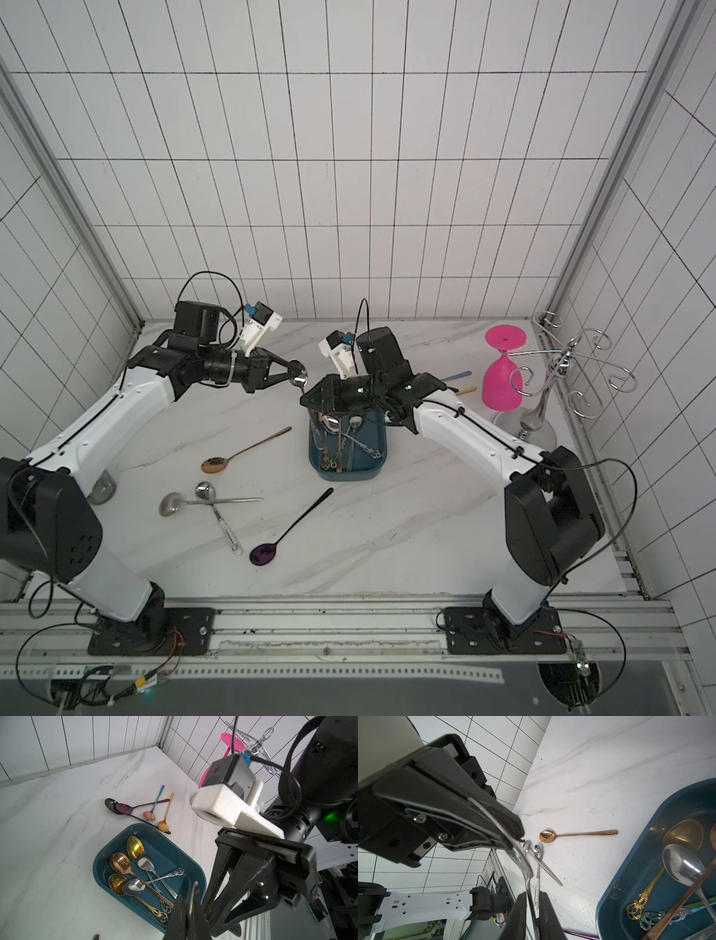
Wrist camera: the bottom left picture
(1) Order the storage box at pixel (100,856) and the spot at pixel (66,727) by distance to the camera: which is closest?
(a) the storage box at pixel (100,856)
(b) the spot at pixel (66,727)
Solution: (a) the storage box at pixel (100,856)
(2) Let me know the depth of the spot at pixel (41,769).
(a) 32.1 cm
(b) 49.2 cm
Solution: (a) 32.1 cm
(3) Would you say the spot at pixel (219,797) is behind the spot at pixel (101,845), depth-wise, from the camera's view?
(a) Yes
(b) No
Solution: (b) No
(4) I'd like the distance from the camera to the spot at pixel (277,894).
(a) 26.8 cm
(b) 12.4 cm
Solution: (b) 12.4 cm
(5) How far from the storage box at pixel (100,856) is the spot at pixel (48,893)?
(a) 4.9 cm
(b) 2.3 cm
(c) 10.5 cm
(d) 22.3 cm
Solution: (c) 10.5 cm
(6) Tell me the distance between the spot at pixel (66,727) and the spot at pixel (219,797).
(a) 45.0 cm
(b) 66.5 cm
(c) 98.3 cm
Solution: (a) 45.0 cm
(7) Estimate depth: the spot at pixel (48,893).
(a) 48.5 cm
(b) 22.9 cm
(c) 33.3 cm
(d) 15.7 cm
Solution: (b) 22.9 cm
